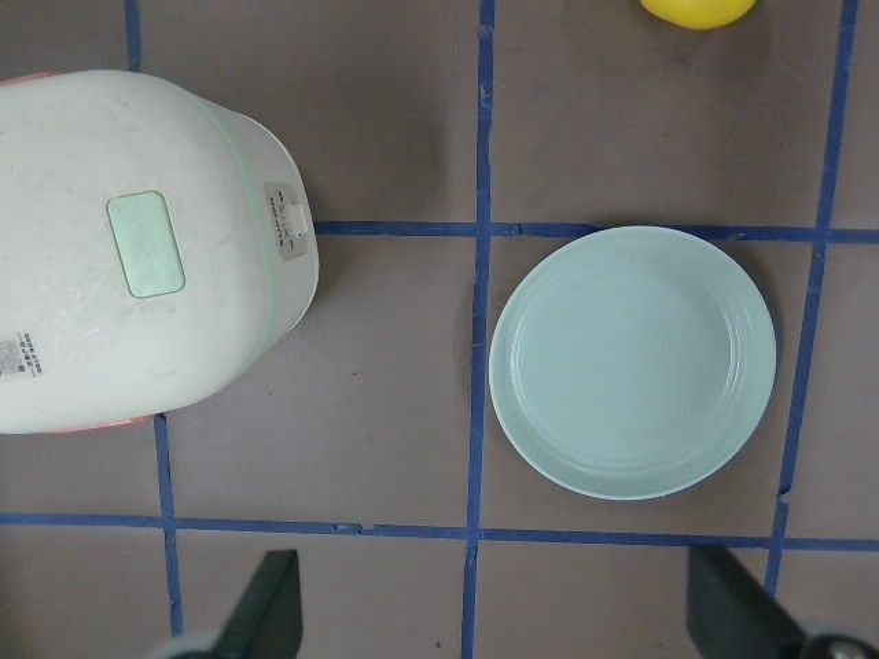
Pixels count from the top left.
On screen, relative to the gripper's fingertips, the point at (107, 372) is higher.
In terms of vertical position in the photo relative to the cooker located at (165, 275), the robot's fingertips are further down.
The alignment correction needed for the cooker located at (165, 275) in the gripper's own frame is 5.4 inches left and 2.8 inches up.
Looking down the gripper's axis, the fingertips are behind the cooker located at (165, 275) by 5.2 inches.
